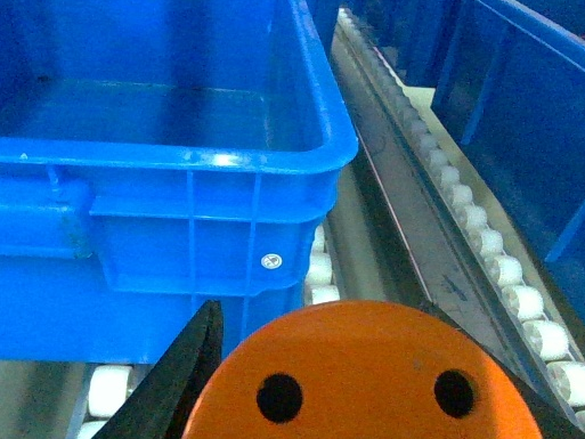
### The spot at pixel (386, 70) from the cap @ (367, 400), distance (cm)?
72.5

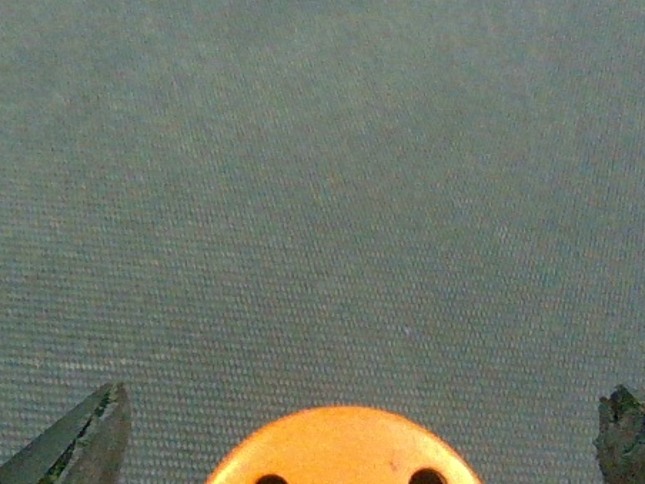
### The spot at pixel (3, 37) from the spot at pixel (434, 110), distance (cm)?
15.5

